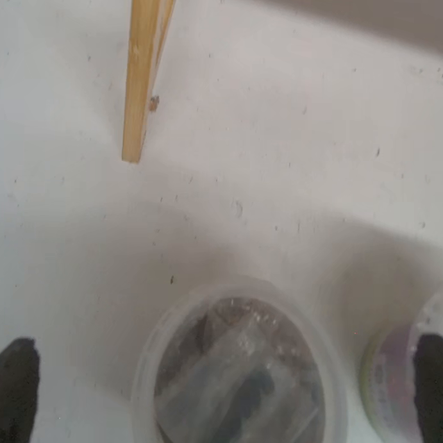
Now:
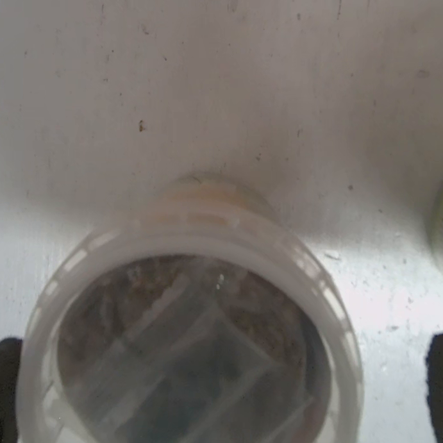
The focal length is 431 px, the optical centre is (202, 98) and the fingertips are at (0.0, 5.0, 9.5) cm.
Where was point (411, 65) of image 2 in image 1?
[340, 269]
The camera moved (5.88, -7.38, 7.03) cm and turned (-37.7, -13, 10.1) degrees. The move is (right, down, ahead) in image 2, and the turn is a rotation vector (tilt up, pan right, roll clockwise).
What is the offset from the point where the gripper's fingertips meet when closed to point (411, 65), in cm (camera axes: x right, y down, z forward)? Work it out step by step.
In image 1: (340, 269)
Lens distortion: small, but non-square pixels can throw off triangulation
Depth by eye: about 13.7 cm
Right of the camera = (x - centre x) * depth / focal length = (411 - 202) * 13.7 / 431 = 6.6 cm
Down from the camera = (y - centre y) * depth / focal length = (65 - 98) * 13.7 / 431 = -1.0 cm
Offset = (right, down, depth) - fingertips = (6.6, -1.0, 13.7) - (0.0, 5.0, 9.5) = (6.6, -6.0, 4.2) cm
Between the fingers? no
